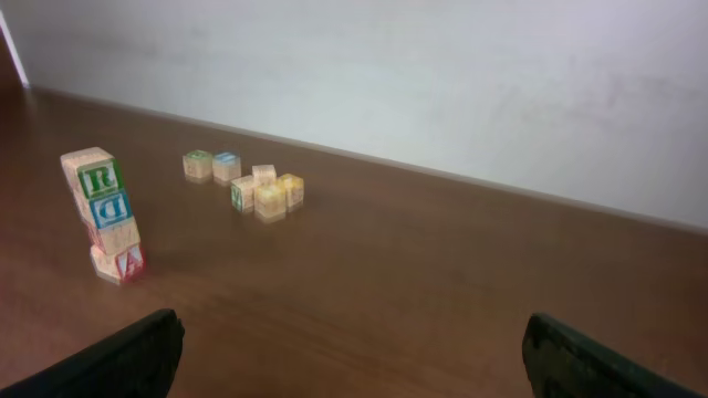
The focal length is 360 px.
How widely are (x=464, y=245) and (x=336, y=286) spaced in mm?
172

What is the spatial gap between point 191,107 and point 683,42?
0.788 meters

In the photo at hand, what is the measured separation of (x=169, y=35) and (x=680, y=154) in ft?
2.792

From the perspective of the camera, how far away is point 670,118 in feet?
1.545

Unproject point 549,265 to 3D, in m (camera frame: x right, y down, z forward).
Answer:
(0.229, 0.079, 0.411)

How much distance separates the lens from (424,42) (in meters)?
0.534

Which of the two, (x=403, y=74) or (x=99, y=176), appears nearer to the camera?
(x=99, y=176)

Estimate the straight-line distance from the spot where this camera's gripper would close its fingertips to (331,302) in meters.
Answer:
0.250

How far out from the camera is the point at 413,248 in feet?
1.374

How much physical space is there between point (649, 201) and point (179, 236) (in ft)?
2.128

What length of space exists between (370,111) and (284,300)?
381 mm

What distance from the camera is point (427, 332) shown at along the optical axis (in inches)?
12.35

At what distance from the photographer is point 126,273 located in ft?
1.123

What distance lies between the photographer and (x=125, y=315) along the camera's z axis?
30.3 cm

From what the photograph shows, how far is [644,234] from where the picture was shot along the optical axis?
0.488 metres

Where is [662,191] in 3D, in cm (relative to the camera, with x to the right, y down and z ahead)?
(45.1, -0.8, 51.5)

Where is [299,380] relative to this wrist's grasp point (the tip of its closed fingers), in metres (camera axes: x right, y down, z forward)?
(-0.038, 0.101, 0.171)

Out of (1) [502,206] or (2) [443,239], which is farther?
(1) [502,206]

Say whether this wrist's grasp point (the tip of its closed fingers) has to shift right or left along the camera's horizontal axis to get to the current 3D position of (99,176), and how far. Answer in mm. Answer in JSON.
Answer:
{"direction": "left", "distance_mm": 207}

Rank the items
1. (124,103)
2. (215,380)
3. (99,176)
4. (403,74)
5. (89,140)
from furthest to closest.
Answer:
(124,103), (89,140), (403,74), (99,176), (215,380)

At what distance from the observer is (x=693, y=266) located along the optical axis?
432 millimetres

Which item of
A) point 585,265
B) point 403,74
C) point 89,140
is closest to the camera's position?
point 585,265

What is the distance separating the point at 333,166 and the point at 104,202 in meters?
0.350

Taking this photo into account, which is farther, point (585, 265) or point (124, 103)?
point (124, 103)

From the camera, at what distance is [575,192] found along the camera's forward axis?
55.8cm

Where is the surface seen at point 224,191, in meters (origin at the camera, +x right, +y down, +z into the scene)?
(-0.175, -0.008, 0.496)

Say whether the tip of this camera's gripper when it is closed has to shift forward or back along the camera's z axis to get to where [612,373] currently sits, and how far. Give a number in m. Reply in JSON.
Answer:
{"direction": "back", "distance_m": 0.031}
